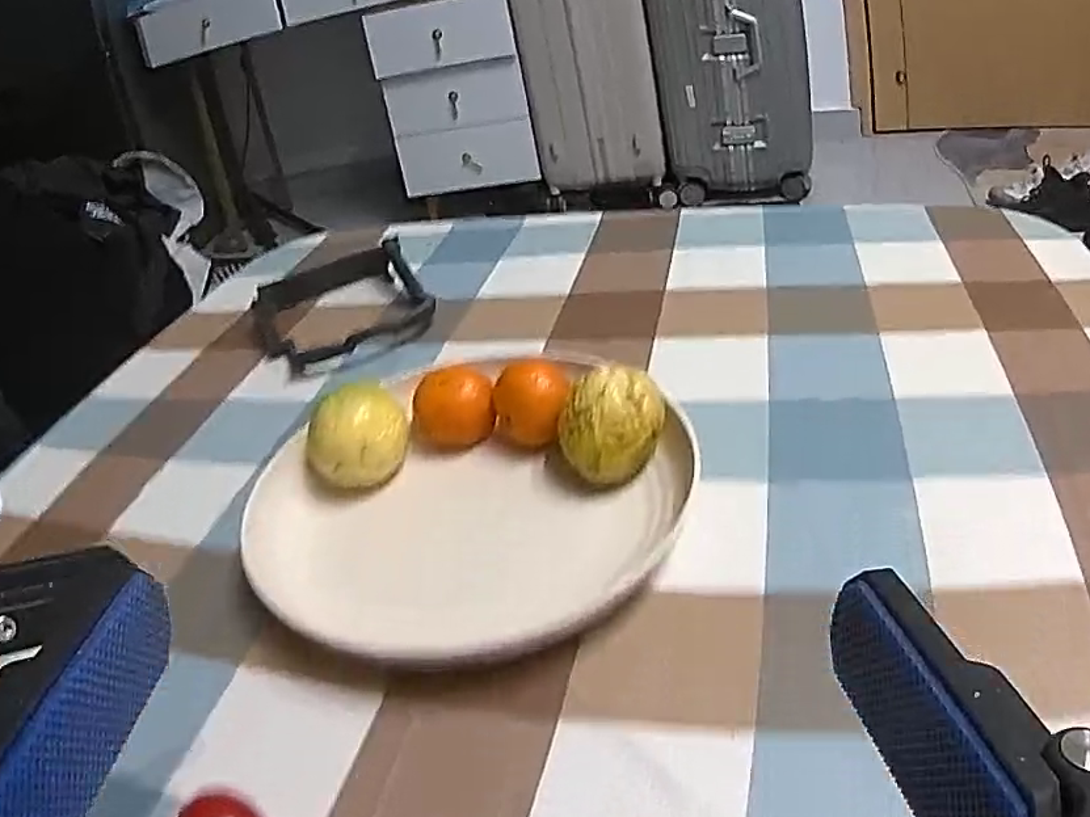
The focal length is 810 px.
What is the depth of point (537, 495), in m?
0.350
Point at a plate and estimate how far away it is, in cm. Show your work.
Pixel: (480, 552)
Endpoints: (242, 556), (680, 522)
Size in the image = sqrt((680 - 242)**2 + (556 - 522)**2) = 439 px
True size ~ 17.8 cm
Distance from the camera = focal length * true size / size in the image = 810 * 17.8 / 439 = 32.8 cm
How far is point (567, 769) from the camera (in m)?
0.231
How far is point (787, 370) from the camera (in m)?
0.404
